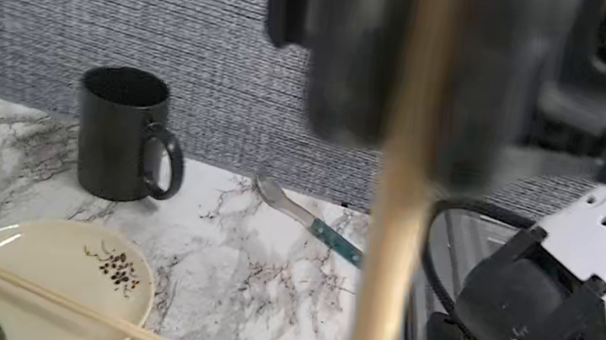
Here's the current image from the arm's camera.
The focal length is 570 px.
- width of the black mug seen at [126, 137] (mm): 84
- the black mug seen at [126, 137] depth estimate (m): 0.50
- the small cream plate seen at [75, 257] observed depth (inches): 18
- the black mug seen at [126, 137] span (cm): 12
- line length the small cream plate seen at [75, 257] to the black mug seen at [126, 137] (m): 0.11
